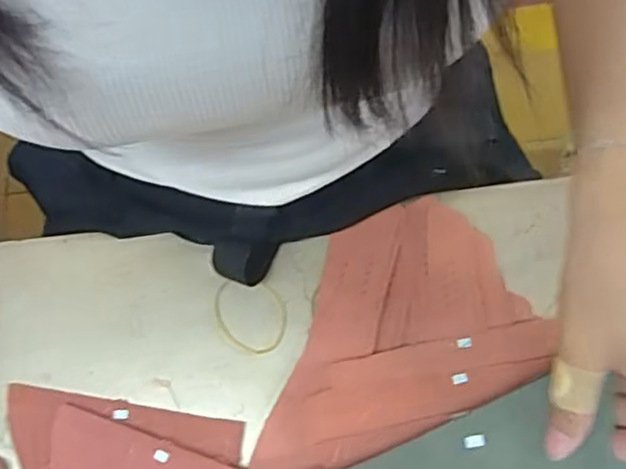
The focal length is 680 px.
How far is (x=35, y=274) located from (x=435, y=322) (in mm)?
262

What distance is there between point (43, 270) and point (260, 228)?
0.15 metres

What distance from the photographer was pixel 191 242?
456 mm

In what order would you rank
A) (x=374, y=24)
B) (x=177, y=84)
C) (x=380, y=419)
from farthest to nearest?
1. (x=380, y=419)
2. (x=177, y=84)
3. (x=374, y=24)

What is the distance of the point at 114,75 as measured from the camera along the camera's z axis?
9.15 inches

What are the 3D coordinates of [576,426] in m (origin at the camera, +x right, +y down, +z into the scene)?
(0.121, 0.088, 0.303)

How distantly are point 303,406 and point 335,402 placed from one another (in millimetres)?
22

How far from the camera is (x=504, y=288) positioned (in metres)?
0.43

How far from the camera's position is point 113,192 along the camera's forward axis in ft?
1.49

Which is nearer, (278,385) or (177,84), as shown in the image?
(177,84)

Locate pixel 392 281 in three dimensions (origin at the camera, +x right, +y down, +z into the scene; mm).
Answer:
(51, 30, 431)

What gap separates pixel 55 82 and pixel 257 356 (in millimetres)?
247

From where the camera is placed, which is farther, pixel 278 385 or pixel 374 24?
pixel 278 385

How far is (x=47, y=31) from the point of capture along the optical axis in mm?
219

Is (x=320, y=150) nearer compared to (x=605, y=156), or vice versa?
(x=605, y=156)

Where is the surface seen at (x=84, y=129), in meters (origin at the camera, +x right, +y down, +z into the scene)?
(-0.078, -0.036, 0.238)

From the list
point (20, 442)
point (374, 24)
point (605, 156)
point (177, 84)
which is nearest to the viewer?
point (374, 24)

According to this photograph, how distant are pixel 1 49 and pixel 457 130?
29.4cm

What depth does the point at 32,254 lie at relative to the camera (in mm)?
461

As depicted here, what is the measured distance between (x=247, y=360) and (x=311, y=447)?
0.08 metres

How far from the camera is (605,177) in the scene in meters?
0.30

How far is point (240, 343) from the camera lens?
0.44 meters

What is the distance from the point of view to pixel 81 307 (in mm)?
450
